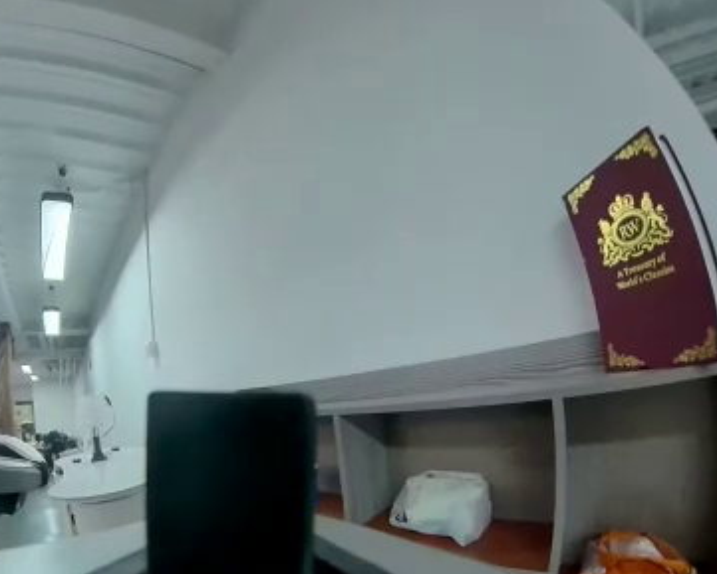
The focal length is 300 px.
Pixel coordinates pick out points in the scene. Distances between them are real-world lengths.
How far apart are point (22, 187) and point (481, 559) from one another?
2798mm

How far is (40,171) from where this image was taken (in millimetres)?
1251

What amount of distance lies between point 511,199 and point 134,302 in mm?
2096

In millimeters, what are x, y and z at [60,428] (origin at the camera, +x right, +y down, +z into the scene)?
(-4345, 1937, 2623)

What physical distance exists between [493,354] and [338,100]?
2.164ft

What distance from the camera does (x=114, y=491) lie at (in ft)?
1.898

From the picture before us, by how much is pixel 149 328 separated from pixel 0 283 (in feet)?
7.345

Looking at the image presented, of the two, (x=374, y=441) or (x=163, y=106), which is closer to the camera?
(x=374, y=441)

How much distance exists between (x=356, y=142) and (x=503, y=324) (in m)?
0.481

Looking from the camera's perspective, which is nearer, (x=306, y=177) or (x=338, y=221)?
(x=338, y=221)

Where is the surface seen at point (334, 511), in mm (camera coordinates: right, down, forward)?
(-19, 432, 488)

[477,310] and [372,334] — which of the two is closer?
[477,310]

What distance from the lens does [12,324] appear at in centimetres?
223.7

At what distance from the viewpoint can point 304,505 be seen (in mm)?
43

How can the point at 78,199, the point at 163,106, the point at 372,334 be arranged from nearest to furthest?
the point at 372,334 < the point at 163,106 < the point at 78,199

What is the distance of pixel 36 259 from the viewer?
185.1 cm

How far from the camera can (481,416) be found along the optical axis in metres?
0.467

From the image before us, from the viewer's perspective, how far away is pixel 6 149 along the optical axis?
98.3 cm

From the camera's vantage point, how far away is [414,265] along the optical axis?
0.575 meters

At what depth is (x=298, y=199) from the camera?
0.775 metres

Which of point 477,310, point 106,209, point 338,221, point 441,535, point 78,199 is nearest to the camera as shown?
point 441,535

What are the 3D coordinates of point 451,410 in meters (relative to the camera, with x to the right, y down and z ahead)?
(0.166, 0.197, 0.495)

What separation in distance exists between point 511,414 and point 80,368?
16.423 feet
